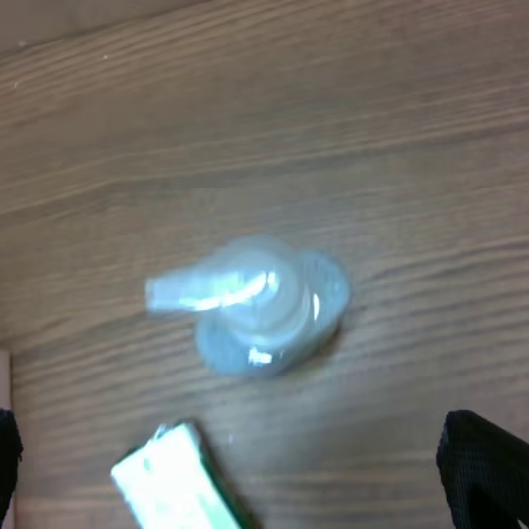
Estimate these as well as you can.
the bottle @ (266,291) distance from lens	170 millimeters.
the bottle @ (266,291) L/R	Right.
